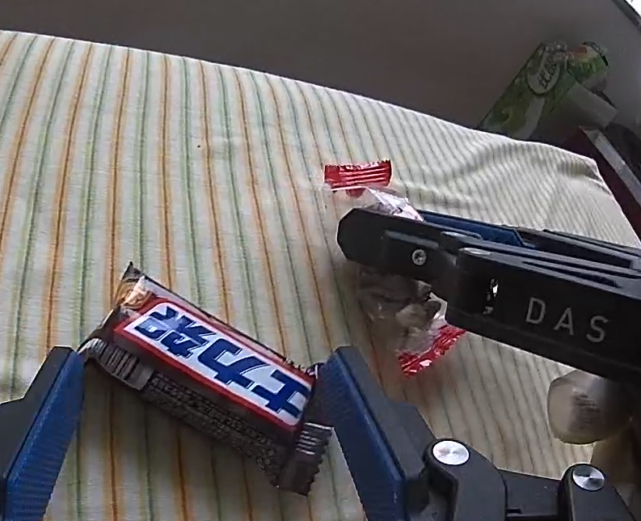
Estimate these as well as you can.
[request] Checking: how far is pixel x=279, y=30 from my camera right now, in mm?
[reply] 663
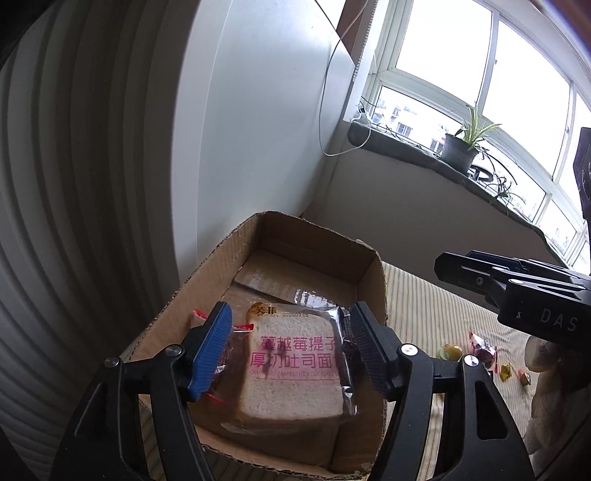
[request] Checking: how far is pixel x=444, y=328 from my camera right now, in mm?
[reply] 278
